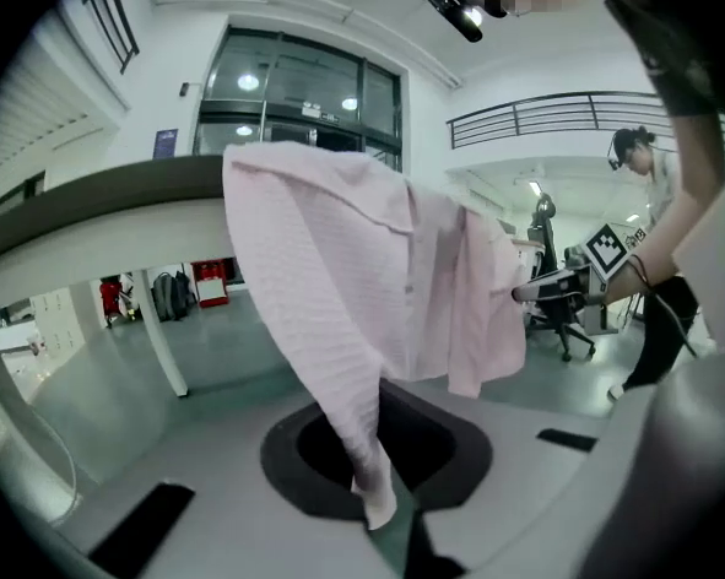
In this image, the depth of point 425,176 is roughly 3.31 m.
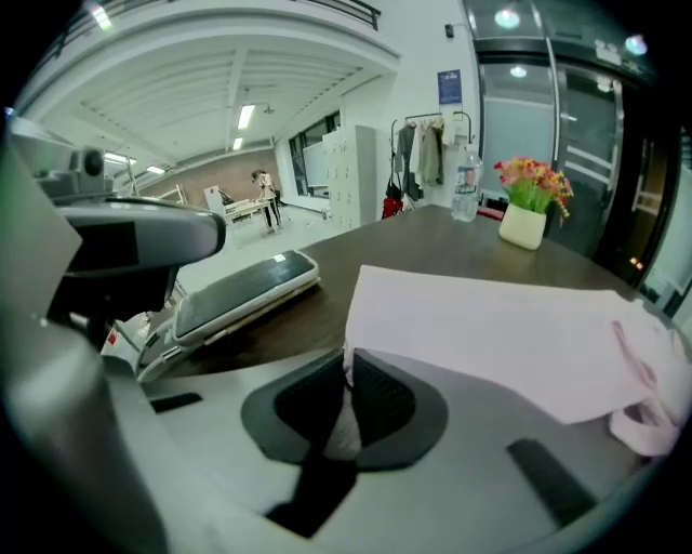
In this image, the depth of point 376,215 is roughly 2.98 m.
